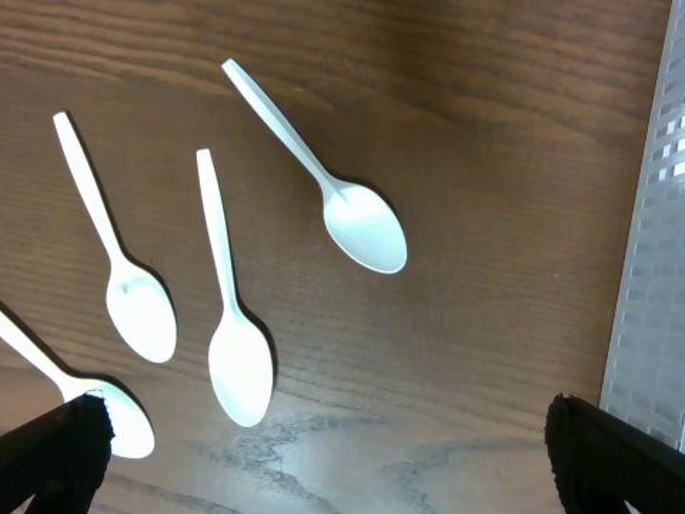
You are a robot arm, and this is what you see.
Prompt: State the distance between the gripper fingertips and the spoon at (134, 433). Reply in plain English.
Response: Right now, the spoon at (134, 433) is 23.2 cm from the gripper tips.

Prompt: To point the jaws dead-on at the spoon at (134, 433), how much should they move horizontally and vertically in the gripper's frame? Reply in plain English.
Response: The sideways and vertical offset from the gripper's axis to the spoon at (134, 433) is 11.5 cm left and 14.9 cm down.

